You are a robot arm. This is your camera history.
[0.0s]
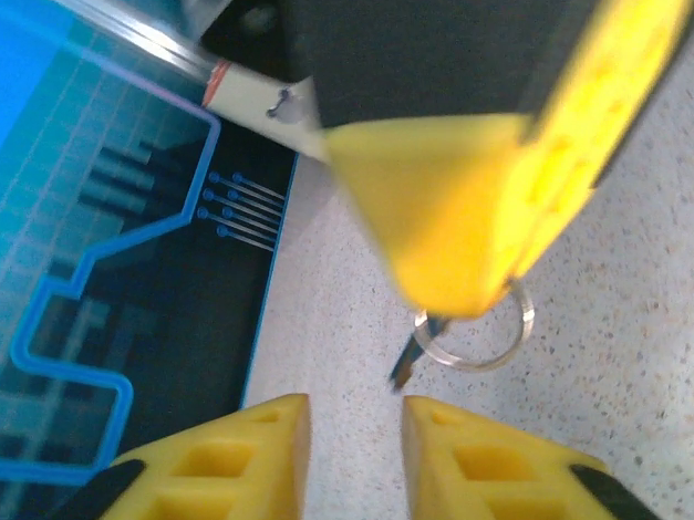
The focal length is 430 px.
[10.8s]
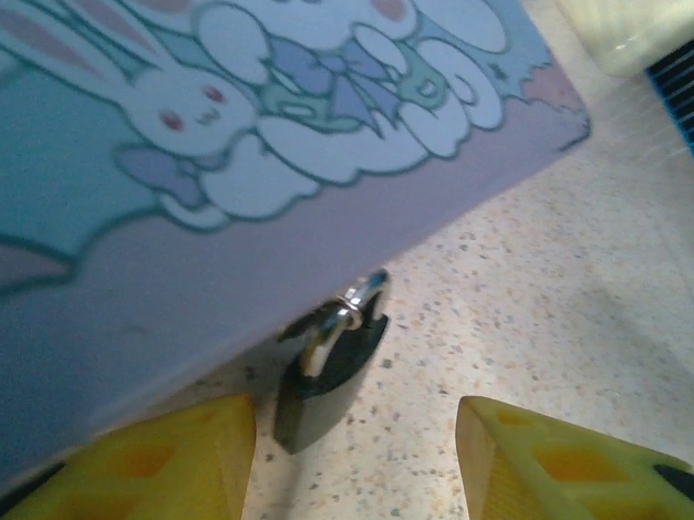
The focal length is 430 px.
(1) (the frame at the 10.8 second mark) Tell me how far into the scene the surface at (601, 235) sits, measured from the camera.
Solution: 269 millimeters
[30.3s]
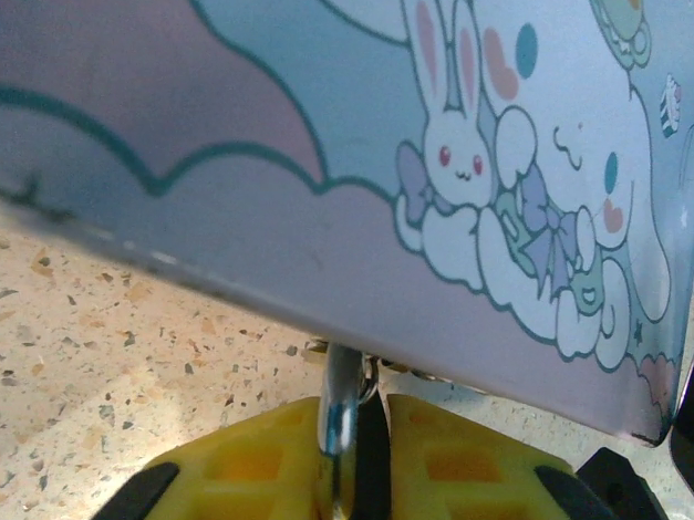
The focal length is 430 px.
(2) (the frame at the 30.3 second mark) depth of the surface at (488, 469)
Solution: 65 millimeters
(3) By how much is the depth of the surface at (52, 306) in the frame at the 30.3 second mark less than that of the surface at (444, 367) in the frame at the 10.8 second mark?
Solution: 54 millimeters
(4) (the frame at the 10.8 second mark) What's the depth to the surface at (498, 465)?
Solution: 68 millimeters
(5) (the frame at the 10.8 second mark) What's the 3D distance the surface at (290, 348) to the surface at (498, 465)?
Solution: 67 millimeters
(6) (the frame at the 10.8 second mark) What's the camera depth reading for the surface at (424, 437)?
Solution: 134 millimeters
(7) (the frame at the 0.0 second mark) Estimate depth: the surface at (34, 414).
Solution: 518 millimeters
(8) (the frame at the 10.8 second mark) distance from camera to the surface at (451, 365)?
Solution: 153 millimeters
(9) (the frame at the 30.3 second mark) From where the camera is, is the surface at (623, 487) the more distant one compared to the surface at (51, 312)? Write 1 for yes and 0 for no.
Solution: 1
